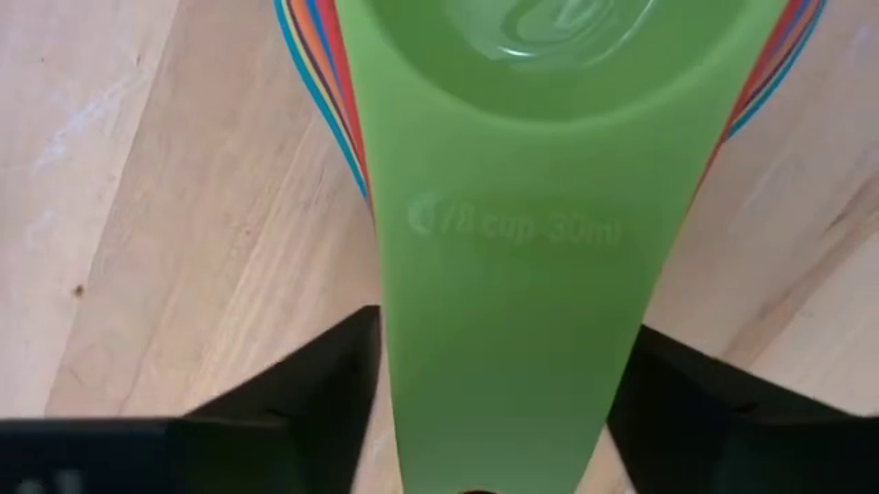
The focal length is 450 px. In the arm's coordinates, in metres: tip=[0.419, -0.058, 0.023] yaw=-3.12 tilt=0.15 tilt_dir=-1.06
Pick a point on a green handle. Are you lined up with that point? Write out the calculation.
Green handle: at (508, 316)
Where the gripper would land: (483, 328)
Offset right in the picture: about 0.003 m
Offset up in the picture: about 0.018 m
Picture right, in the arm's axes = (cos(yaw), sin(yaw)) = (cos(-3.12), sin(-3.12)) = (-1.000, -0.022)
Picture up, in the arm's axes = (-sin(yaw), cos(yaw)) = (0.022, -1.000)
Move = offset right * picture right + offset up * picture up = 0.003 * (-1.000, -0.022) + 0.018 * (0.022, -1.000) = (-0.003, -0.018) m
Target = tip + move = (0.419, -0.058) + (-0.003, -0.018) = (0.416, -0.076) m
Length of the move = sqrt((-0.003)^2 + (-0.018)^2) = 0.018 m
Lined up (within 0.02 m)? 0.018 < 0.02, so yes
